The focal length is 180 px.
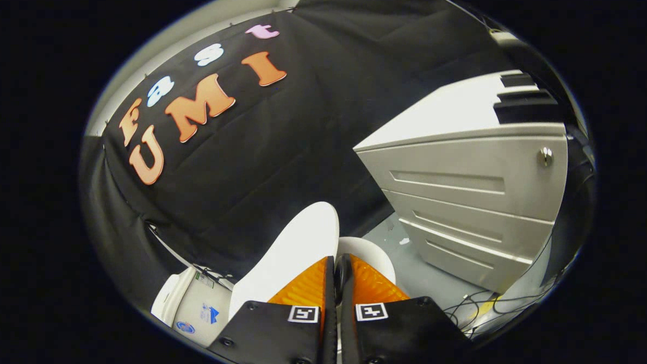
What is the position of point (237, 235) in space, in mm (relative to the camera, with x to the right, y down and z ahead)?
(-586, 409, 1026)

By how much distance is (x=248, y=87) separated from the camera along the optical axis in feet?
2.752

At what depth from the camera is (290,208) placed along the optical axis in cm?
109.9

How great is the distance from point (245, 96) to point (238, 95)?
46mm

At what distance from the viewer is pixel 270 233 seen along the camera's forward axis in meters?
1.095

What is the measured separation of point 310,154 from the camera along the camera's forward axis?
3.473 ft

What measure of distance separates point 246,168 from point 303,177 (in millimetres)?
357

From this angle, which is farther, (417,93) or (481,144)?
(417,93)

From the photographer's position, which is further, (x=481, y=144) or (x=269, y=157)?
(x=269, y=157)

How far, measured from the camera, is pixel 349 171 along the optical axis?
117.1cm

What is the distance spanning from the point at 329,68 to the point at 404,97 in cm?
59.6

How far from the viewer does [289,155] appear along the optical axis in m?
1.020

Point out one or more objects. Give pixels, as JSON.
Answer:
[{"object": "floor", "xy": [418, 271]}, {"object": "toilet tank", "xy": [193, 307]}, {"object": "grey drawer cabinet", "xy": [473, 201]}, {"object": "raised white toilet lid", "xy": [294, 250]}]

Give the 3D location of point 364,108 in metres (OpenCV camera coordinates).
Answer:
(0.268, -0.574, 1.078)

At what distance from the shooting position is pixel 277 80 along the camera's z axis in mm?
881

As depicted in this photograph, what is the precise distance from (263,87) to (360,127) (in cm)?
70.2

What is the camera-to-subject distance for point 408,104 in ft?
3.526
